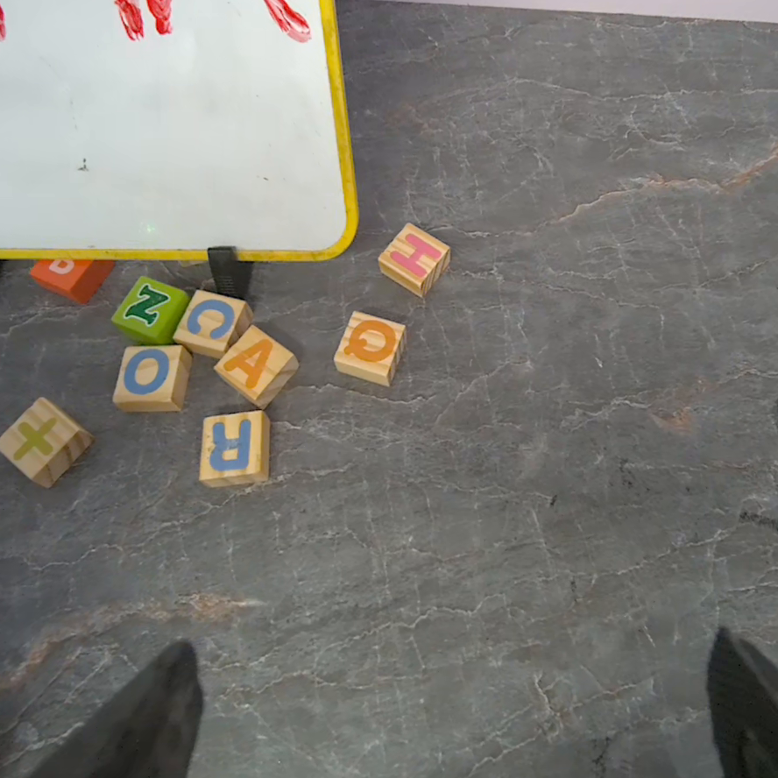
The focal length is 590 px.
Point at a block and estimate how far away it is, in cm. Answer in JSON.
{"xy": [256, 365], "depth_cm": 30.8}
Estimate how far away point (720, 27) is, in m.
0.444
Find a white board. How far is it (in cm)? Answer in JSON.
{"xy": [15, 131], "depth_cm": 29.3}
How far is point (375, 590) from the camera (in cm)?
27.2
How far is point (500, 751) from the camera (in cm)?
24.4
